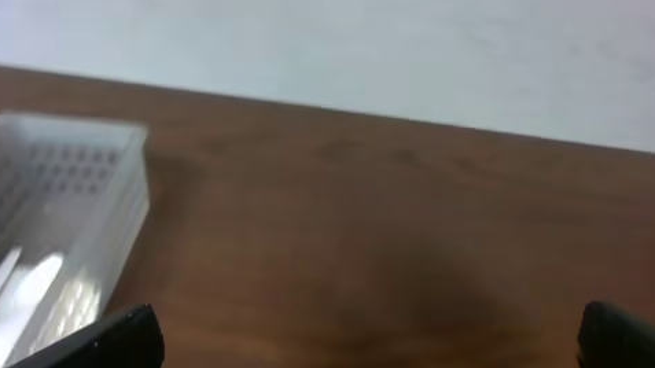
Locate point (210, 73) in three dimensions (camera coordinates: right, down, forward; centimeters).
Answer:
(-14.9, -14.3, 58.4)

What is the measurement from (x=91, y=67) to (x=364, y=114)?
0.36 meters

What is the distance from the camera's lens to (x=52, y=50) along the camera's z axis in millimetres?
583

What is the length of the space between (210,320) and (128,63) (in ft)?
1.24

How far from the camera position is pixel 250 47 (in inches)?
21.83

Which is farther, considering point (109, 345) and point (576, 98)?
point (576, 98)

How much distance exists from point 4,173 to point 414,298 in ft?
1.21

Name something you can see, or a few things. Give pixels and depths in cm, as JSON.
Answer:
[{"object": "white basket", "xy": [50, 191], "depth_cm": 43.8}]

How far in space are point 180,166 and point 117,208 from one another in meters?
0.14

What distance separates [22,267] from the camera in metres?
0.39

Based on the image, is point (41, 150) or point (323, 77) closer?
point (41, 150)

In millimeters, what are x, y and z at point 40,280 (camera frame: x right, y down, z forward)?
(-232, 79, 379)

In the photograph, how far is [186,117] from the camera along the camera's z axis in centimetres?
56.5

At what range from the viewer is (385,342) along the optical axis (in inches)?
14.40

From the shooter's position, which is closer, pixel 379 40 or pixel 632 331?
pixel 632 331

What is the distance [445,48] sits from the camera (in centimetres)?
53.1

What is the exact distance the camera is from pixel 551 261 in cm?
44.1

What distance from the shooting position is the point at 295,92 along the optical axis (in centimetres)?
59.3
